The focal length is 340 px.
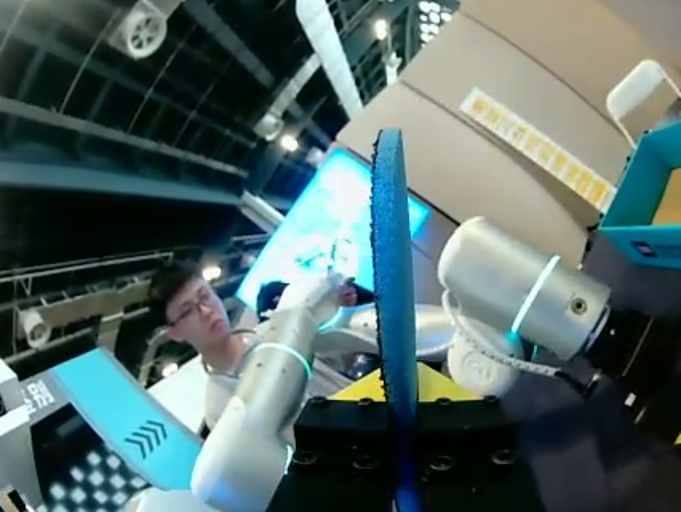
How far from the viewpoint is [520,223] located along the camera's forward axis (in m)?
1.857

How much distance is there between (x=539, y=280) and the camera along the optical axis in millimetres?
285

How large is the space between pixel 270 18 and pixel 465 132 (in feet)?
18.231

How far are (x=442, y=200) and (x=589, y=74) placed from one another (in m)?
1.465

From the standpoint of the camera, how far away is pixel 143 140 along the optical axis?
5222mm

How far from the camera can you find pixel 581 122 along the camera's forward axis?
5.983 feet

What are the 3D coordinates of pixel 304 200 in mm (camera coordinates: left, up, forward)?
(206, 306, 1872)

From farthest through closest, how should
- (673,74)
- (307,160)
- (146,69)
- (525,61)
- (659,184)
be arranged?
(307,160), (146,69), (525,61), (673,74), (659,184)

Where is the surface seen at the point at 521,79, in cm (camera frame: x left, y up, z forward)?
(-123.8, 126.9, 189.6)

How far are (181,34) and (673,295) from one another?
6.341 meters

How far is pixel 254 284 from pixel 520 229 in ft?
5.314

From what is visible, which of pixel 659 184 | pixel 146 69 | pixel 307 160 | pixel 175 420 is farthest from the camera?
pixel 307 160

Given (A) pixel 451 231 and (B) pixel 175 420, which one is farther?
(B) pixel 175 420

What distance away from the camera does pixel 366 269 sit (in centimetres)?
183.4

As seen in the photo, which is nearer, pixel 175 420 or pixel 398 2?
pixel 175 420

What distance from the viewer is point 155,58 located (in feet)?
13.914

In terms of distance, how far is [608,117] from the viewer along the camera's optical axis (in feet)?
5.809

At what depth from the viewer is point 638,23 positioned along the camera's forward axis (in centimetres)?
85.6

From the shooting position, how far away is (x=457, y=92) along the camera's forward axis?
1983mm

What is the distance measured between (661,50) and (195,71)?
6536 mm

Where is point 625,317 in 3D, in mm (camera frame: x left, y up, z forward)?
(-278, -67, 242)

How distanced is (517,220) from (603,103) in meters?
1.197
